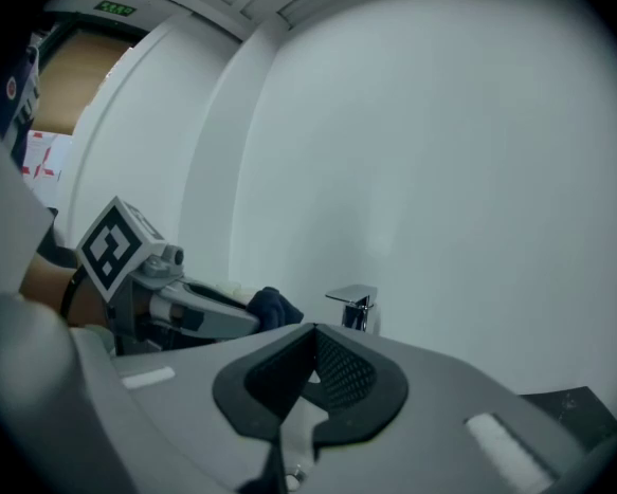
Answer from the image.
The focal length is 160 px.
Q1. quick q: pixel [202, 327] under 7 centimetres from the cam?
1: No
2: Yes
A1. 1

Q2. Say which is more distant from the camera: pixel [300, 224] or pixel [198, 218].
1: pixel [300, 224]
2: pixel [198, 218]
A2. 2

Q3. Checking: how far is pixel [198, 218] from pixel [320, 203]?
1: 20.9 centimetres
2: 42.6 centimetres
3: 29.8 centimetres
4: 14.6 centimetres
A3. 2

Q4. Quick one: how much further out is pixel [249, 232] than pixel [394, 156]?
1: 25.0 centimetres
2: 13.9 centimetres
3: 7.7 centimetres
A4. 1

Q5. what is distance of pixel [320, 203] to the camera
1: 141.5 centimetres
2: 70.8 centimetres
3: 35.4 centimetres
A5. 3

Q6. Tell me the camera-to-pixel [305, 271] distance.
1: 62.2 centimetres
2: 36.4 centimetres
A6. 2

